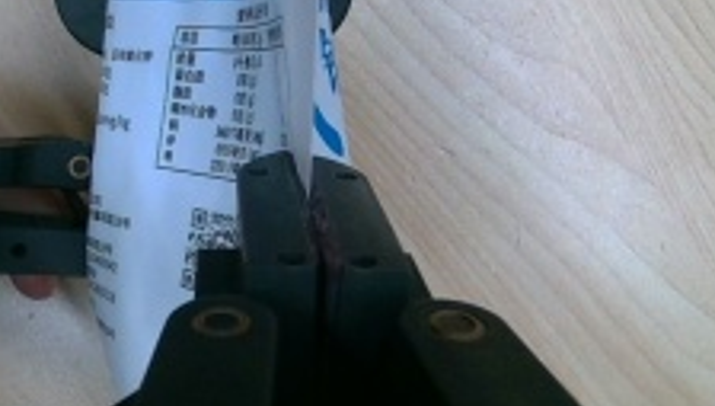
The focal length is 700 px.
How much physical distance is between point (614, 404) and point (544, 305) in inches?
1.94

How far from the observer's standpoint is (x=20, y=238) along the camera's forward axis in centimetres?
13.3

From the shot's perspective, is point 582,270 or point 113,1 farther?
point 582,270

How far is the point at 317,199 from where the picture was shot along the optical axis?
0.320ft

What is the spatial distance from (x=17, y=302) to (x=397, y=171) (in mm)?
149

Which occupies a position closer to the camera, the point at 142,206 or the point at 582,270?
the point at 142,206

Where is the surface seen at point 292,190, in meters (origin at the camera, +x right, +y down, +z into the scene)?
(-0.010, -0.002, 0.099)

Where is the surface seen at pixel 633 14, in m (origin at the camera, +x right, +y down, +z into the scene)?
(0.099, -0.069, 0.272)

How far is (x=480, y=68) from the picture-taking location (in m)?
0.263

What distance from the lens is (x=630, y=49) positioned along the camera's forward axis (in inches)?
10.75

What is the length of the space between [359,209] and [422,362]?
30 millimetres

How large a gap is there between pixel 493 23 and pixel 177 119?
16.7cm

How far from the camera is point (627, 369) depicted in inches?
11.37

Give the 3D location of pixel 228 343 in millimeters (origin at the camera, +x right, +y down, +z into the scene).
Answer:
(-13, 14, 68)

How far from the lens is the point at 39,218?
14.0 cm

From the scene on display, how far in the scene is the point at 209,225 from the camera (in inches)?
4.90

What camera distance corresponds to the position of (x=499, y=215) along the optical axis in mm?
272

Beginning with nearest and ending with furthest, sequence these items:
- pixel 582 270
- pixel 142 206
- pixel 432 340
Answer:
pixel 432 340, pixel 142 206, pixel 582 270

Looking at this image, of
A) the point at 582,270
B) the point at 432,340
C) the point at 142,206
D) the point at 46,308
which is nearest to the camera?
the point at 432,340

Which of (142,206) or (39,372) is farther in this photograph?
(39,372)

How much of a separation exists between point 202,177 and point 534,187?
0.573 feet

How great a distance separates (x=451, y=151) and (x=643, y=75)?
0.076 m

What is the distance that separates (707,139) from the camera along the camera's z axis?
283 millimetres
